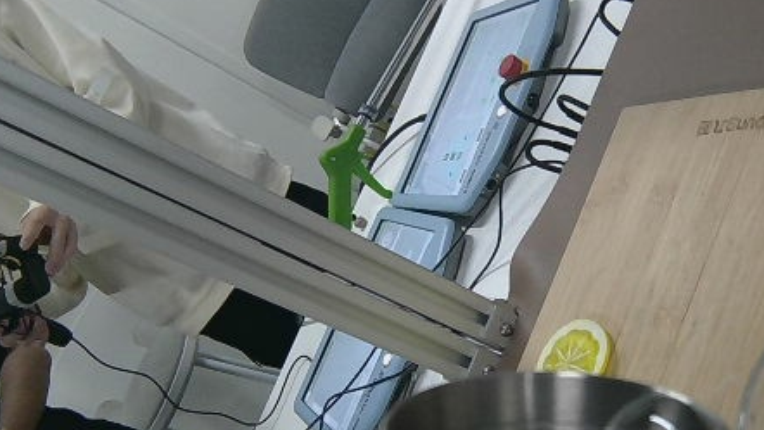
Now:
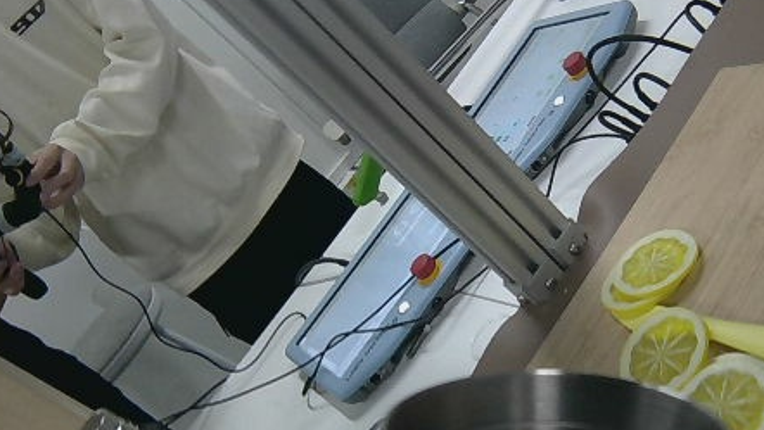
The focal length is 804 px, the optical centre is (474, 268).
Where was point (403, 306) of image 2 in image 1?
[386, 359]
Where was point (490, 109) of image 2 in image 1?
[441, 121]
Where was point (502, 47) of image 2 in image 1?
[450, 39]
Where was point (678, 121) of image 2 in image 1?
[588, 174]
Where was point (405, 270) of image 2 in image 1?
hidden
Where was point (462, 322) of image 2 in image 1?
hidden
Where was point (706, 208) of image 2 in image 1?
[617, 289]
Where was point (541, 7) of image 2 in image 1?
out of view
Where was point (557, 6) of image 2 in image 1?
out of view
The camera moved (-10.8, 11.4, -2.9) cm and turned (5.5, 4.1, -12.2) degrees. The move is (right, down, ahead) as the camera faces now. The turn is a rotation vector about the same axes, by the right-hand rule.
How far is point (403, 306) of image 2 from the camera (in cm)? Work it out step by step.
Match in image 1: (386, 359)
Lens distortion: small
Without the rotation = (386, 359) rotated by (-5.5, -4.1, 12.2) degrees = (300, 412)
Disparity in y = 412 - 306 = 106 px
Pixels from centre = 412 - 268 = 144 px
Depth = (focal length * move down - pixels from centre * move ahead) / disparity = (804 * 11.4 - 144 * (-2.9)) / 106 = (9165.6 - (-417.6)) / 106 = 9583.2 / 106 = 90.4 cm
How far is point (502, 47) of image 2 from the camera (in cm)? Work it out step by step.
Match in image 1: (450, 39)
Lens distortion: small
Without the rotation = (450, 39) rotated by (-5.5, -4.1, 12.2) degrees = (434, 114)
Disparity in x = 434 - 502 = -68 px
Pixels from centre = 434 - 474 = -40 px
Depth = (focal length * move right - pixels from centre * move ahead) / disparity = (804 * (-10.8) - (-40) * (-2.9)) / (-68) = (-8683.2 - 116) / (-68) = -8799.2 / (-68) = 129.4 cm
